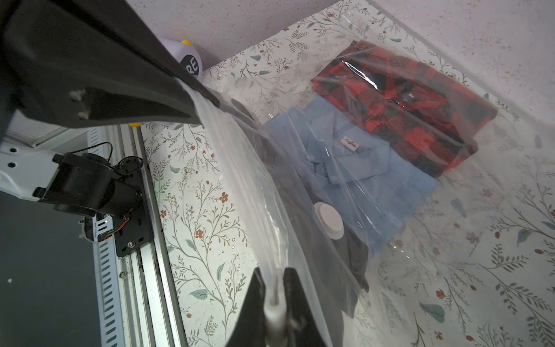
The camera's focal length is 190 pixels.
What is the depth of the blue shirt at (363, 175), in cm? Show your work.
Real size ≈ 29.5 cm
Edges: (292, 107), (406, 217)
Apparent size = √((406 - 292)² + (217 - 107)²) = 158 px
Depth = focal length × real size / apparent size = 190 × 29.5 / 158 = 35.5 cm
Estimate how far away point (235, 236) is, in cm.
36.3
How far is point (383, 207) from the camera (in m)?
0.337
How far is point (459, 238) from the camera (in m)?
0.311
